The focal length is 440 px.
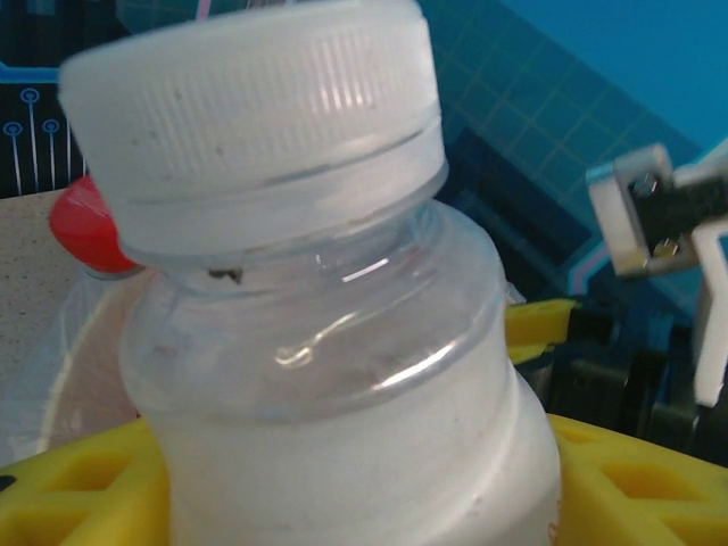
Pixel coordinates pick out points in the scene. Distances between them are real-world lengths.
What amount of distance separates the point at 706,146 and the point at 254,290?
437 mm

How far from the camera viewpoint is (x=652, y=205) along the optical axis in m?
0.127

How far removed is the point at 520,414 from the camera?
0.068 m

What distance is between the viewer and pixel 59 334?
5.76 inches

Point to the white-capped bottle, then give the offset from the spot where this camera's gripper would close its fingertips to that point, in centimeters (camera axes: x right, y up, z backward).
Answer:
(307, 284), offset (-0.9, 3.3, 3.5)

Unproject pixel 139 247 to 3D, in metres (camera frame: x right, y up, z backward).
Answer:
(-0.032, 0.004, -0.062)

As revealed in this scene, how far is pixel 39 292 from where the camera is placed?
456mm

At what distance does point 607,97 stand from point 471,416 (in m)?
0.426

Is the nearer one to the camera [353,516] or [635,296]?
[353,516]

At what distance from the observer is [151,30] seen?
500 mm

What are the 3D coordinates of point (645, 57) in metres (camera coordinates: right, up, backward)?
(0.236, 0.180, -0.367)

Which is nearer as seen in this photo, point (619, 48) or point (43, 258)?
point (619, 48)

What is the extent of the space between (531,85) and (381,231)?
0.432 metres

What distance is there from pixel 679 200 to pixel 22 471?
15.9cm

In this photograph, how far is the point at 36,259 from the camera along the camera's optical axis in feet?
1.571

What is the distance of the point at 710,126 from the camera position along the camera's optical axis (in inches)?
14.02

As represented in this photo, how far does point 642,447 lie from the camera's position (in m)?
0.071

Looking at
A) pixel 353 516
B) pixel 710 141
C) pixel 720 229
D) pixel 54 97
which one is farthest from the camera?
pixel 54 97
